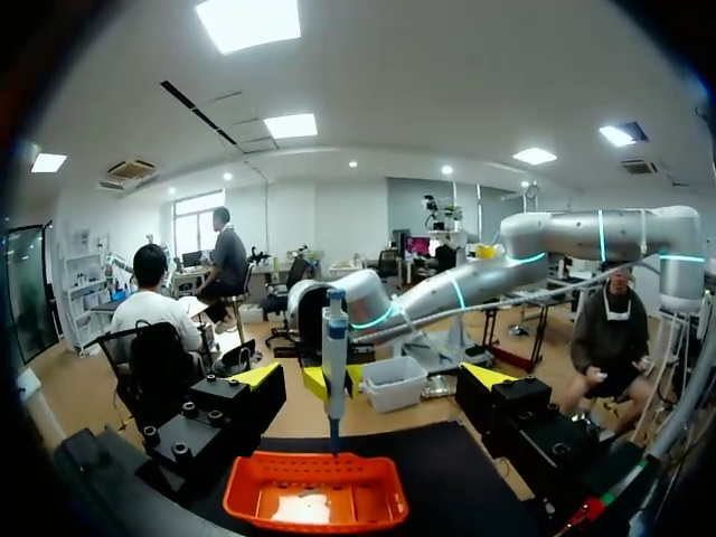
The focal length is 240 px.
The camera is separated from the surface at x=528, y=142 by two hundred forty-three centimetres.
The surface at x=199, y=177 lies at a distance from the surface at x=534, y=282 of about four hundred sixty-five centimetres.
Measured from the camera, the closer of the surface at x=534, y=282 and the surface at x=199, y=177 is the surface at x=534, y=282.
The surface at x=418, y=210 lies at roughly five hundred twenty-two centimetres from the camera.
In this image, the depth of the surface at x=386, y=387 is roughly one hundred forty-two centimetres.
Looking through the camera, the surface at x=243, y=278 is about two hundred ten centimetres away.
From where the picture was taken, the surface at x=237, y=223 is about four hundred fifty centimetres away.
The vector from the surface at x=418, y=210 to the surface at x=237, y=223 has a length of four hundred eight centimetres.
